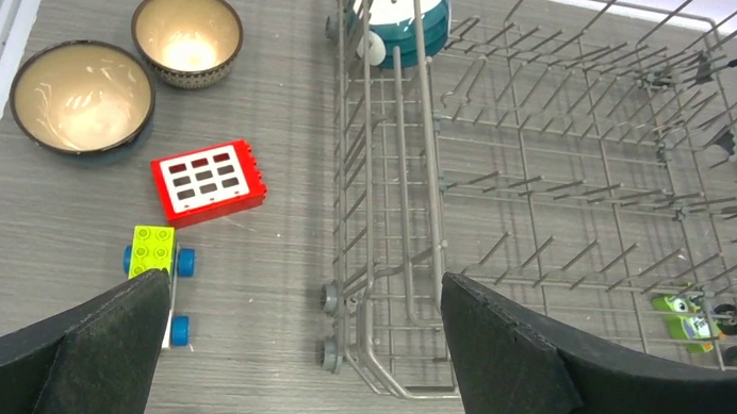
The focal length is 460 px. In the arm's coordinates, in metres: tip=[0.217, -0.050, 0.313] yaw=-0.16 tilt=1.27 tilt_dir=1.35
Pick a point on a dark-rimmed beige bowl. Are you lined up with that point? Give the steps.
Dark-rimmed beige bowl: pixel (82, 96)
Where the gripper would land if lowered vertically: (245, 367)
Offset right in the image ≈ -0.176 m
Offset up in the image ≈ 0.247 m
Image right, in the arm's axes = (cos(yaw), sin(yaw)) = (cos(-0.16), sin(-0.16)) = (0.987, -0.159)
Image up, in the arm's axes = (-sin(yaw), cos(yaw)) = (0.159, 0.987)
Move = offset right × image right + offset up × image up = -0.176 × (0.987, -0.159) + 0.247 × (0.159, 0.987) = (-0.134, 0.272) m
Target = tip + move = (0.217, -0.050) + (-0.134, 0.272) = (0.083, 0.222) m
Distance to move = √((-0.134)² + 0.272²) = 0.303 m
Lined up (within 0.02 m)? 0.303 ≥ 0.02, so no
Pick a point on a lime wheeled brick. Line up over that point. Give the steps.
Lime wheeled brick: pixel (153, 253)
Where the gripper would land if lowered vertically: (245, 367)
Offset right in the image ≈ -0.083 m
Offset up in the image ≈ 0.082 m
Image right, in the arm's axes = (cos(yaw), sin(yaw)) = (cos(-0.16), sin(-0.16)) = (0.987, -0.159)
Image up, in the arm's axes = (-sin(yaw), cos(yaw)) = (0.159, 0.987)
Move = offset right × image right + offset up × image up = -0.083 × (0.987, -0.159) + 0.082 × (0.159, 0.987) = (-0.069, 0.094) m
Target = tip + move = (0.217, -0.050) + (-0.069, 0.094) = (0.148, 0.044) m
Distance to move = √((-0.069)² + 0.094²) = 0.117 m
Lined up before the move (within 0.02 m)? 0.117 ≥ 0.02, so no
